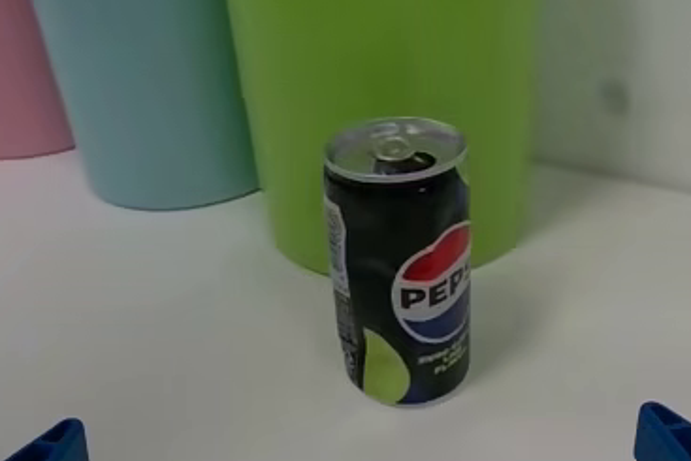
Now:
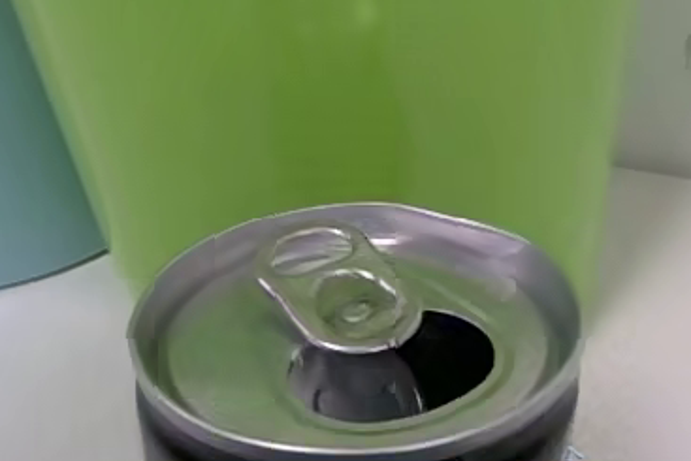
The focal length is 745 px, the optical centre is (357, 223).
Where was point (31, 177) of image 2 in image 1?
[217, 143]
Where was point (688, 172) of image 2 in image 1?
[600, 171]
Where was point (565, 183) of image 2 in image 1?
[488, 145]
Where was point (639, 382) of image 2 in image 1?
[532, 260]
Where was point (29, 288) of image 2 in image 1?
[206, 208]
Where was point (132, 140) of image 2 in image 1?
[290, 107]
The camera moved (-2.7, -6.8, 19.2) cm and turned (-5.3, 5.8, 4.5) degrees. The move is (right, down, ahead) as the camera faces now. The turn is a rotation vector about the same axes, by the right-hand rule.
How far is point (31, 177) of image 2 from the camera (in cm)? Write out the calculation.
Same point in image 1: (217, 143)
Lens distortion: small
With the camera's turn undone = (217, 143) rotated by (5.3, -5.8, -4.5) degrees = (126, 84)
Parallax in x = 126 - 31 = 95 px
Pixels from centre = 126 - 357 = -231 px
Depth = (focal length × move right - pixels from centre × move ahead) / parallax = (745 × (-2.7) - (-231) × 19.2) / 95 = (-2011.5 - (-4435.2)) / 95 = 2423.7 / 95 = 25.5 cm
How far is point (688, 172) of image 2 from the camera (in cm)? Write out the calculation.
Same point in image 1: (600, 171)
Lens distortion: small
With the camera's turn undone = (600, 171) rotated by (5.3, -5.8, -4.5) degrees = (514, 88)
Parallax in x = 514 - 688 = -174 px
Pixels from centre = 514 - 357 = 157 px
Depth = (focal length × move right - pixels from centre × move ahead) / parallax = (745 × (-2.7) - 157 × 19.2) / (-174) = (-2011.5 - 3014.4) / (-174) = -5025.9 / (-174) = 28.9 cm
